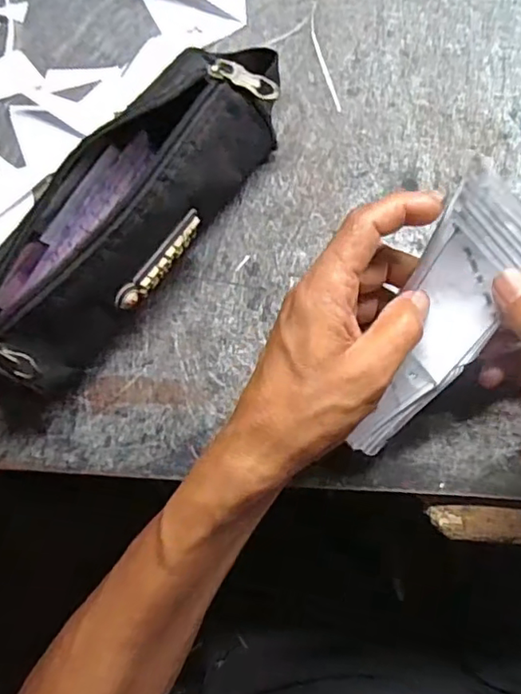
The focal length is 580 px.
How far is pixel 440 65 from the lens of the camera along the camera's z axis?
0.397 metres

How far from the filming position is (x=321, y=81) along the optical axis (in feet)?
1.338

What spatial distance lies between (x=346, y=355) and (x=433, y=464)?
0.354 ft

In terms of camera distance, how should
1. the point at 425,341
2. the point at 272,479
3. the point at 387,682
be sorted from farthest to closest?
1. the point at 387,682
2. the point at 425,341
3. the point at 272,479

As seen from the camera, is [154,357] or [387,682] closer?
[154,357]

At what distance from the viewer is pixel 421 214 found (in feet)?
0.873

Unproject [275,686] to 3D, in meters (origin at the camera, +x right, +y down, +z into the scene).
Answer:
(0.015, 0.304, 0.498)

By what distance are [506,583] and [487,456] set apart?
0.235 m

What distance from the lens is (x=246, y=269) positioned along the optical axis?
379 mm

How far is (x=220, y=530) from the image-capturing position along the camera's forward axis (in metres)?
0.272

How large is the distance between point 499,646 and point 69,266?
1.465 ft

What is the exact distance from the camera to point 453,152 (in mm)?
376

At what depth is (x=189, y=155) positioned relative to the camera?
0.337 meters

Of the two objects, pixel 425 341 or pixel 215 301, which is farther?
pixel 215 301

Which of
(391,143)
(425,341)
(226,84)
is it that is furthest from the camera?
(391,143)

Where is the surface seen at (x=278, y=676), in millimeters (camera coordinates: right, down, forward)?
(17, 296, 500)

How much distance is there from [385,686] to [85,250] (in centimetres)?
42.9

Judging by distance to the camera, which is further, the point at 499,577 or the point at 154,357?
the point at 499,577

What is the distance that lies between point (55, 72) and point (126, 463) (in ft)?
0.921

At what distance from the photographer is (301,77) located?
41.2 centimetres

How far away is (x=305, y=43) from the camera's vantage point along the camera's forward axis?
16.45 inches

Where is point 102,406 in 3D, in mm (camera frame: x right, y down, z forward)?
(-93, 38, 369)

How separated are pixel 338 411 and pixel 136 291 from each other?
0.504 feet
